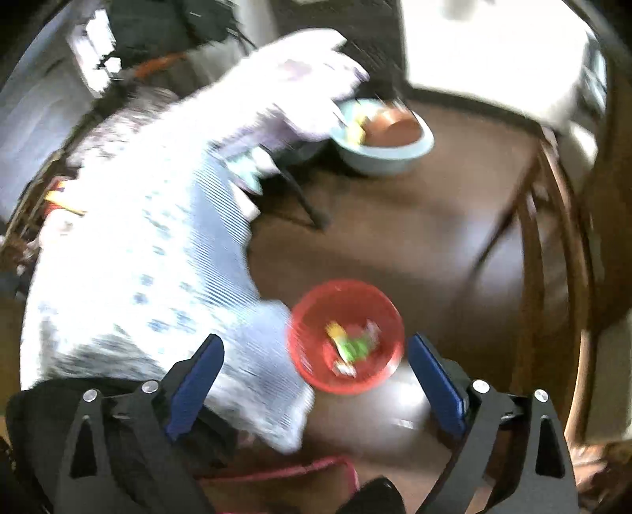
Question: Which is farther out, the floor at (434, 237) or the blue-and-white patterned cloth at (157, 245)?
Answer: The floor

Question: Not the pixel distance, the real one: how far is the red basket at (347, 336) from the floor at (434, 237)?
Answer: 404 mm

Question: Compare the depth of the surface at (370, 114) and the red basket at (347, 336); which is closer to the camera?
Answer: The red basket at (347, 336)

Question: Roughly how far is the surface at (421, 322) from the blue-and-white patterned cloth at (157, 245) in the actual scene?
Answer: 586 mm

